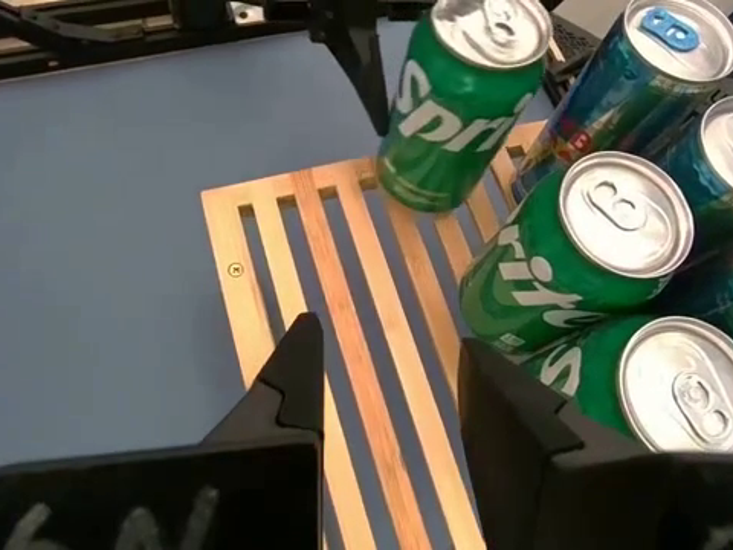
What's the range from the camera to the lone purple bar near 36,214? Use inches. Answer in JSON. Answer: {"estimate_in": null}
Estimate the camera's range to the point at 209,42. Use inches. Answer in JSON. Answer: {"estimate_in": 21.5}
Report the depth value at the green can near 461,100. Use inches. Answer in JSON. Answer: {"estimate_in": 8.5}
how far away is the point at 698,419 from the camera in this shot
Use inches. Answer in JSON. Answer: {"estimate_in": 6.3}
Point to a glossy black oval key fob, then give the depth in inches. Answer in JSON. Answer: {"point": null, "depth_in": null}
Work out how far the slats near 330,306 is from the camera's viewpoint. Use inches. Answer in JSON. Answer: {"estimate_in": 11.5}
